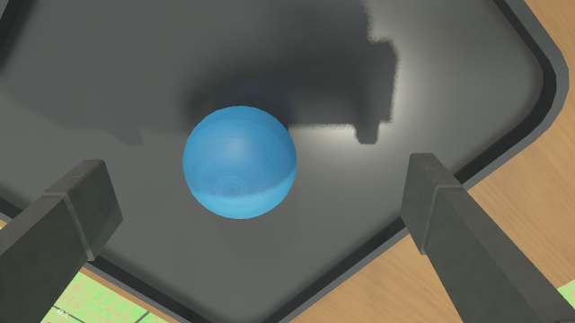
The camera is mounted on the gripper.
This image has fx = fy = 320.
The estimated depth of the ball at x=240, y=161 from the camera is 0.101 metres.
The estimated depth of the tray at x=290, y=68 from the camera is 0.128 metres.
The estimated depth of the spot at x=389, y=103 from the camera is 0.133 metres.
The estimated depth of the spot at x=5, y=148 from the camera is 0.146 metres.
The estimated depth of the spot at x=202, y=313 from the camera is 0.190 metres.
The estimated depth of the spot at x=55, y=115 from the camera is 0.139 metres.
